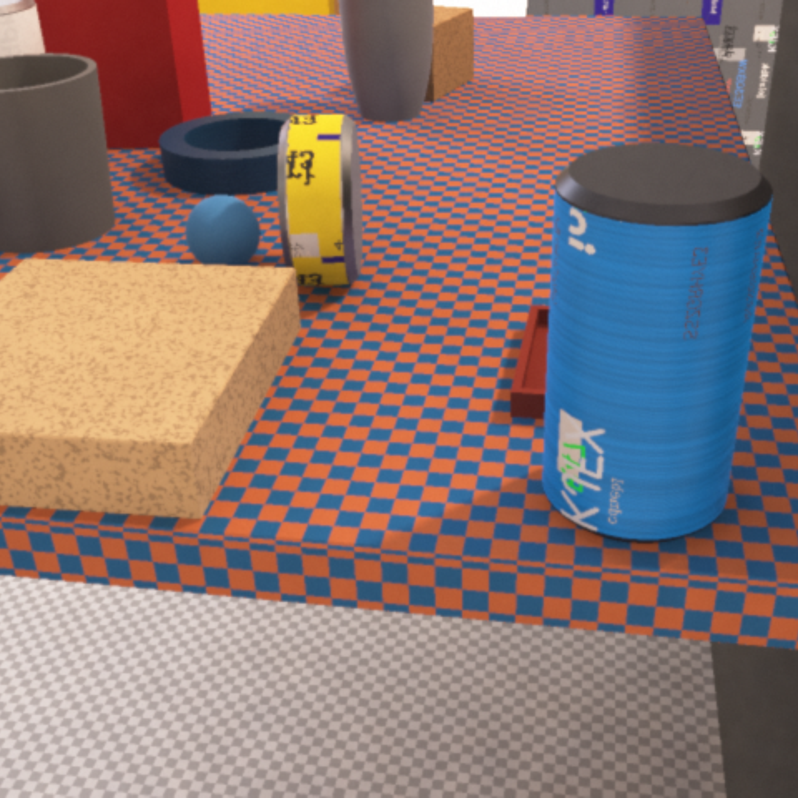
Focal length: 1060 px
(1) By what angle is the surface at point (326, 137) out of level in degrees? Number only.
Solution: 24
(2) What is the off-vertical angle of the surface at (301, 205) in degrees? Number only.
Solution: 18
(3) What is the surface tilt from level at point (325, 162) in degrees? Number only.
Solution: 45
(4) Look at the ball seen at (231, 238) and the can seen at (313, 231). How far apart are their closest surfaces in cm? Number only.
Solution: 1.9
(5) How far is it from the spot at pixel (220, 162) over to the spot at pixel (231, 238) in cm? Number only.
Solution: 13.5
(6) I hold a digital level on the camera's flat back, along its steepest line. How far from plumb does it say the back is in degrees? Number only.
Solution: 31
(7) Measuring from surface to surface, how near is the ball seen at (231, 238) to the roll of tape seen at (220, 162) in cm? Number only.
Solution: 9.5
